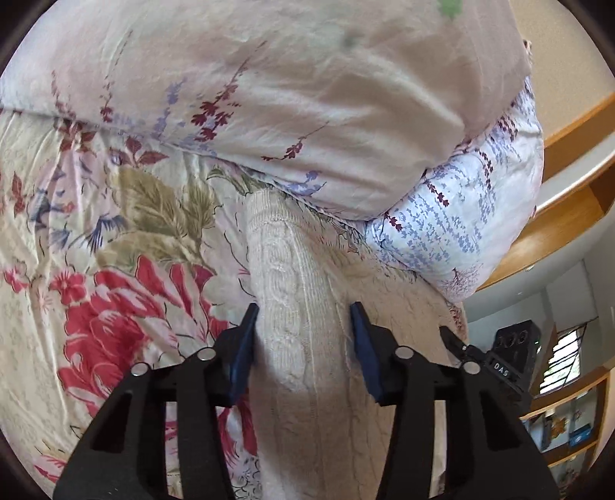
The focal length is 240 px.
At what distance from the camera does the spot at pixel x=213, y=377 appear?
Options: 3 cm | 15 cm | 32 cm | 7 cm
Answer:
7 cm
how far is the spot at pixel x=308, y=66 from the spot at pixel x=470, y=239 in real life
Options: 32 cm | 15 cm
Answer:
32 cm
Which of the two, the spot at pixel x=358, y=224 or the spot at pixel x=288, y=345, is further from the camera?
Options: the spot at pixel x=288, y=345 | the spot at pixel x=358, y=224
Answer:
the spot at pixel x=358, y=224
